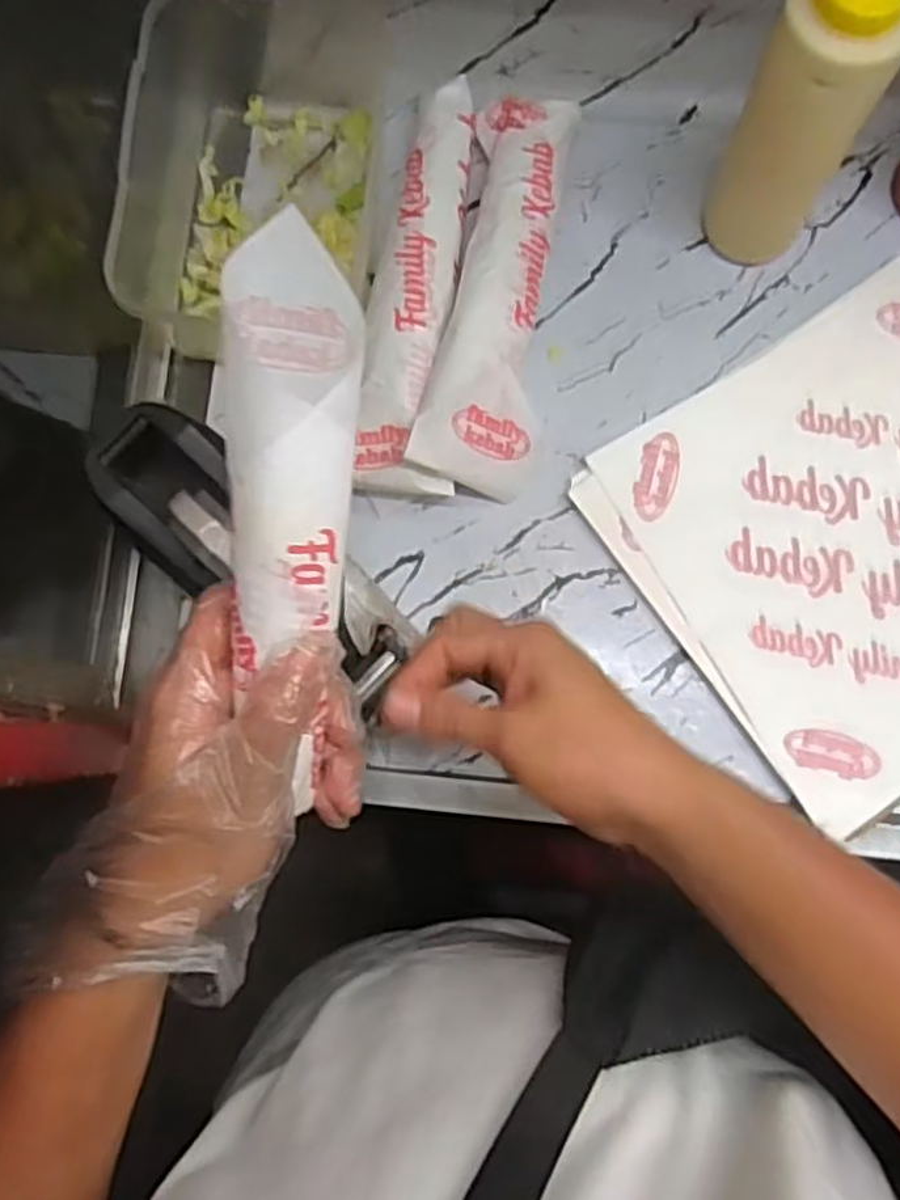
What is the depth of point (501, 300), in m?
0.507
